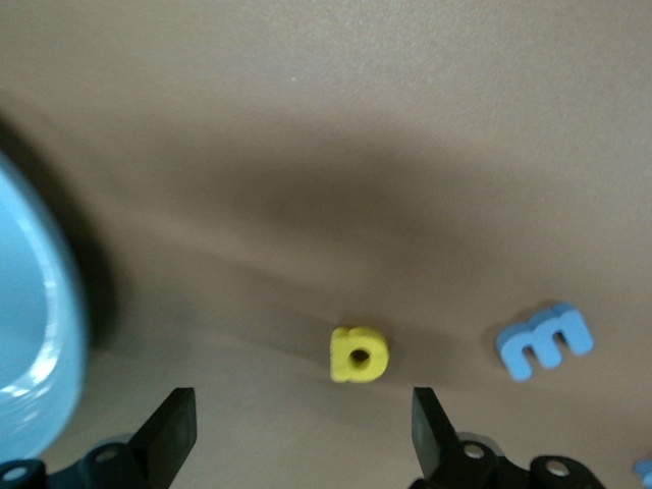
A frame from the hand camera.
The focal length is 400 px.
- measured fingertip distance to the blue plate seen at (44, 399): 113 mm.
